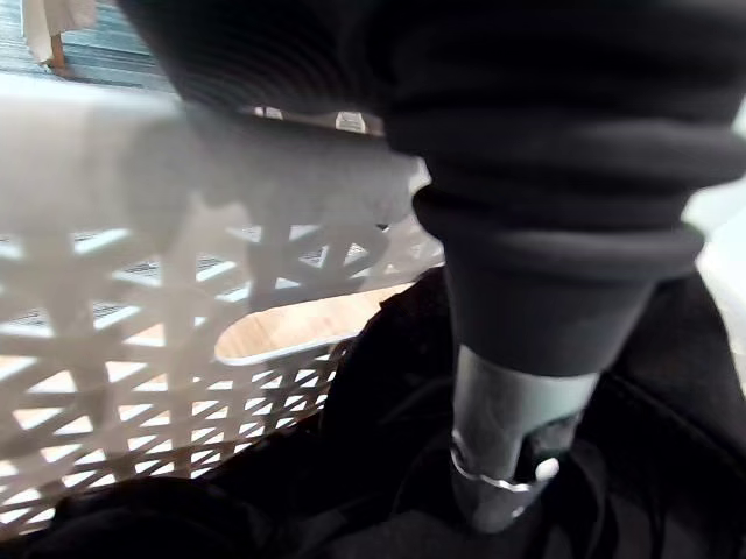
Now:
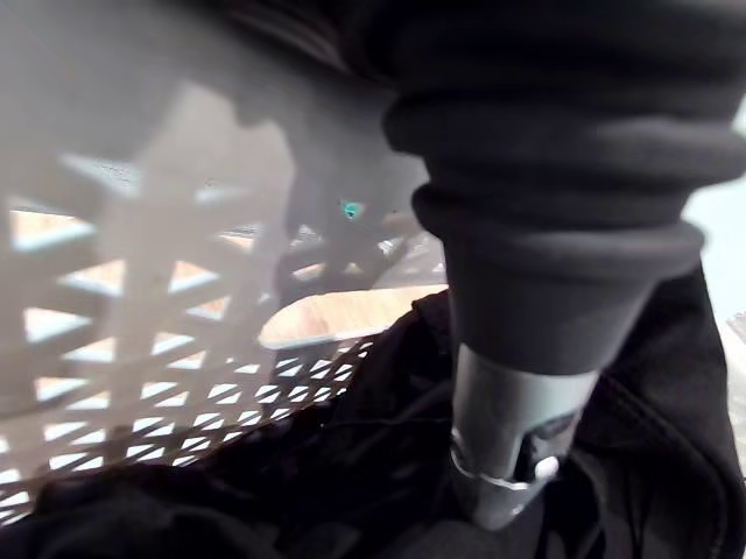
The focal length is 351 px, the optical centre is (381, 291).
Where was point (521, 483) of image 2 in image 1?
on the gripper
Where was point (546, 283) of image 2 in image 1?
on the gripper
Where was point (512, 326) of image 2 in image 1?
on the gripper
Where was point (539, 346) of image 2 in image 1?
on the gripper
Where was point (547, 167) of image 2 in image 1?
on the gripper
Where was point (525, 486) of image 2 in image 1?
on the gripper
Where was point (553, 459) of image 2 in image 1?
on the gripper
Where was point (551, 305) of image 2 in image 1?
on the gripper
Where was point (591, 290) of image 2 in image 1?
on the gripper
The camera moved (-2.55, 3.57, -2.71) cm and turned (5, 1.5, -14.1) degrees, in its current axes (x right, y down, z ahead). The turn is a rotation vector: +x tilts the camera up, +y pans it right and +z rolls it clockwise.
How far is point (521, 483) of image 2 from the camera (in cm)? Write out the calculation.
Match in image 1: it moves with the camera, so can't triangulate
Depth ≈ 8.7 cm
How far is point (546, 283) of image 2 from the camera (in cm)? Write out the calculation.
Match in image 1: it moves with the camera, so can't triangulate
Depth ≈ 5.9 cm
